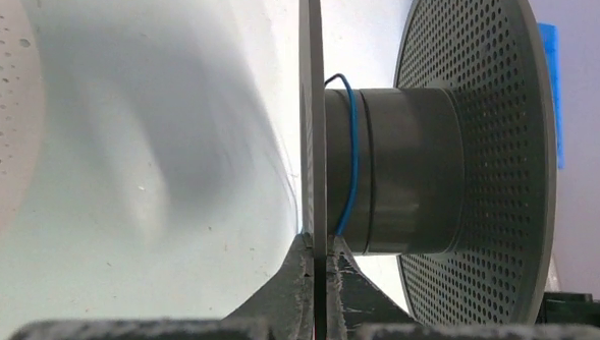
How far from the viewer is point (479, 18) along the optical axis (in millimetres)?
161

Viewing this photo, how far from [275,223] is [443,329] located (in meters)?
0.310

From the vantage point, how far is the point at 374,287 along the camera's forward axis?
9.4cm

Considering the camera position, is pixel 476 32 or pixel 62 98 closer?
pixel 476 32

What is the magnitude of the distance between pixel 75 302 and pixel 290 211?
0.544 ft

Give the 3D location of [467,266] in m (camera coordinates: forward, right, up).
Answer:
(0.163, 0.064, -0.037)

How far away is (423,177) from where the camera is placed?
173mm

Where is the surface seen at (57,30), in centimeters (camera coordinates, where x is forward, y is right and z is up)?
(25.3, -13.3, 7.7)

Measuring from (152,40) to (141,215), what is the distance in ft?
0.370

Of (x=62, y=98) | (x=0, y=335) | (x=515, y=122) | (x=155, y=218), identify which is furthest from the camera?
(x=155, y=218)

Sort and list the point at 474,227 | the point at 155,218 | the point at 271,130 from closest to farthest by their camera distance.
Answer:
the point at 474,227, the point at 155,218, the point at 271,130

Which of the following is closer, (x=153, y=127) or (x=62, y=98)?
(x=62, y=98)

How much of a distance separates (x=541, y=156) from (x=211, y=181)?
0.733ft

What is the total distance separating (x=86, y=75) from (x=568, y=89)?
0.713 metres

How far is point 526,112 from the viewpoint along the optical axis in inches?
5.30

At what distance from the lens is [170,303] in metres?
0.272

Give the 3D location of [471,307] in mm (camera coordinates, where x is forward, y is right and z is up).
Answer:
(157, 64, -51)

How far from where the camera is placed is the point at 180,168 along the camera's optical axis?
29.2 centimetres

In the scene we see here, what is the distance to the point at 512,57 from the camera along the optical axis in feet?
0.462

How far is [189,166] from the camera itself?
0.296 meters

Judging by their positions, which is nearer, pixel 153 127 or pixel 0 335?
pixel 0 335

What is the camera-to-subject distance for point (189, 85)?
30.6 cm
